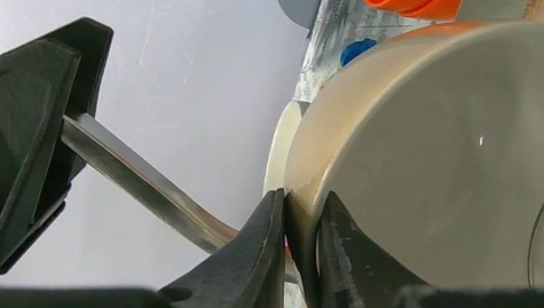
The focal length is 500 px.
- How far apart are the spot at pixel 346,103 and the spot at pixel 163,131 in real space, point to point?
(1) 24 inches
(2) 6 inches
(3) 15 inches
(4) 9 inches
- 1
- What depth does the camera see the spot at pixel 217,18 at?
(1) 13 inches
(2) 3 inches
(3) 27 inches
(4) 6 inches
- 3
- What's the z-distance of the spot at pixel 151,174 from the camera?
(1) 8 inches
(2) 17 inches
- 1
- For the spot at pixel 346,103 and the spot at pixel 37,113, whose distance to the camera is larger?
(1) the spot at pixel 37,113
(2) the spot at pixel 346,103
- 1
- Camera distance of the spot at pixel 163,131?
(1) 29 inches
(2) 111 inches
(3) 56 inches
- 1
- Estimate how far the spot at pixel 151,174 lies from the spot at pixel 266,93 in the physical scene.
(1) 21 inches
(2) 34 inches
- 1
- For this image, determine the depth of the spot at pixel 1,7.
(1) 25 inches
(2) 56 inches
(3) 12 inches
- 1
